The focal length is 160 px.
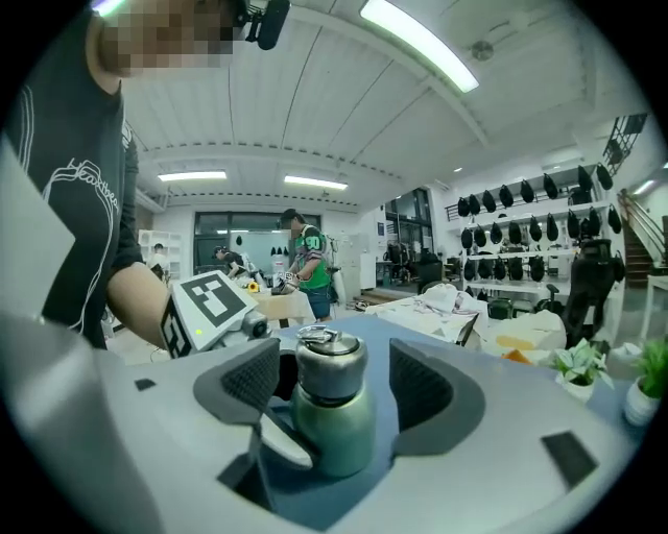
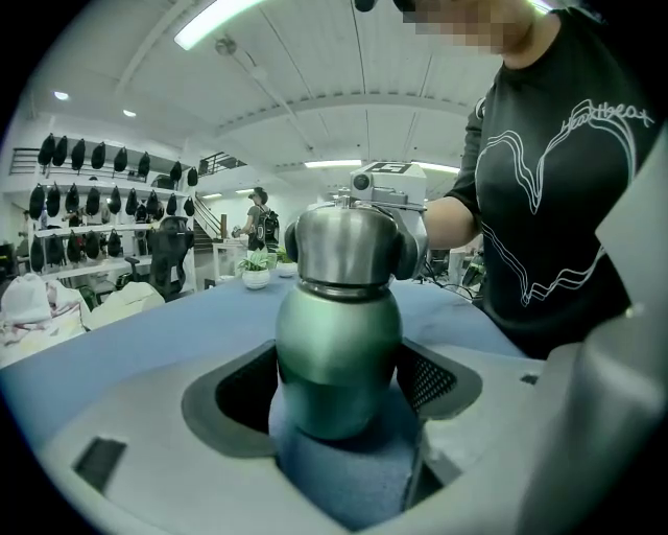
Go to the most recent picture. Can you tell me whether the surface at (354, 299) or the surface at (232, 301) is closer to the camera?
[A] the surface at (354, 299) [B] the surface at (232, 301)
[A] the surface at (354, 299)
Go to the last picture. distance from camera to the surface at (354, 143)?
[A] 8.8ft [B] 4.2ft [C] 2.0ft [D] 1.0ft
[A] 8.8ft
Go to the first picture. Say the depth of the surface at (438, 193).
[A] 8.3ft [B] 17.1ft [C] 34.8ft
[B] 17.1ft
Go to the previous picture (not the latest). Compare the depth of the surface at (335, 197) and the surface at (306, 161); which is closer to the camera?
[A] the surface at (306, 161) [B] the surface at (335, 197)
[A] the surface at (306, 161)
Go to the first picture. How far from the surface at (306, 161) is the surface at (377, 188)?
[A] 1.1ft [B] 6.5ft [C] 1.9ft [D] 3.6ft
[B] 6.5ft
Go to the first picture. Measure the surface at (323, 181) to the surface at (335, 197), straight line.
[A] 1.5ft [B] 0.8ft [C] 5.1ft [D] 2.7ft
[C] 5.1ft
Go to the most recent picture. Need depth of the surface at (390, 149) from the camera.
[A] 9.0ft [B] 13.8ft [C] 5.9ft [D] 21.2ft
[A] 9.0ft
